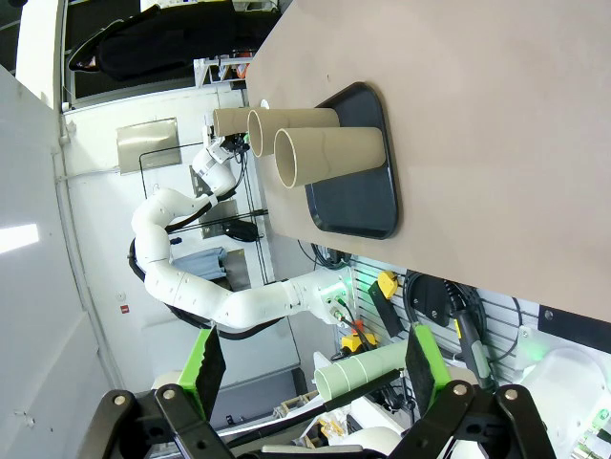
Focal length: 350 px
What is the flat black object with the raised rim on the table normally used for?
Carrying or holding items

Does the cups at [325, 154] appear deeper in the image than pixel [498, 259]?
yep

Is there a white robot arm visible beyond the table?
Yes, a white robot arm is visible beyond the table.

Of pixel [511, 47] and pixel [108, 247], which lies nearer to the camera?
pixel [511, 47]

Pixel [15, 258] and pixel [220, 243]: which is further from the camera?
Farther: pixel [220, 243]

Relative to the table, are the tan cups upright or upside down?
Upright

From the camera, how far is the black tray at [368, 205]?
Roughly 23.9 inches from the viewpoint.

